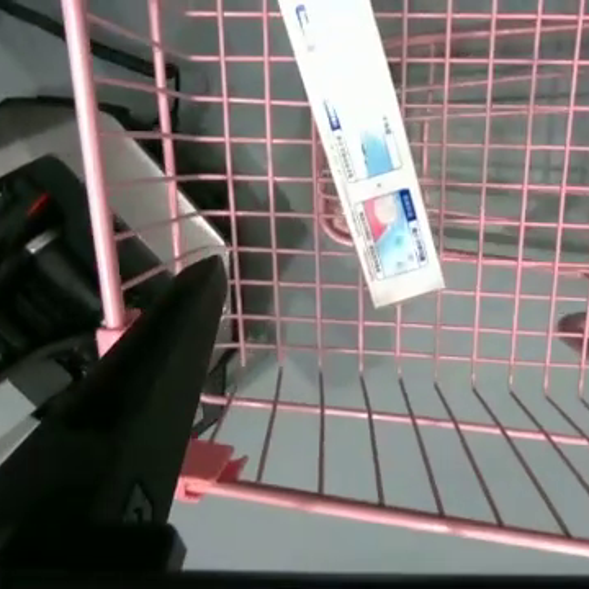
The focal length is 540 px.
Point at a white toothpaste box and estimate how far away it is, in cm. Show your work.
Position in the image: (332, 26)
Edges: (328, 154), (405, 131)
Apparent span = √((405 - 328)² + (154 - 131)²) = 80 px
True span ≈ 4.1 cm
Distance from the camera = focal length · true span / apparent span = 540 · 4.1 / 80 = 27.7 cm
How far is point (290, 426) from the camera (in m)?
0.988
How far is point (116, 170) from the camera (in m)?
0.723
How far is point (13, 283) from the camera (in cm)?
78.7
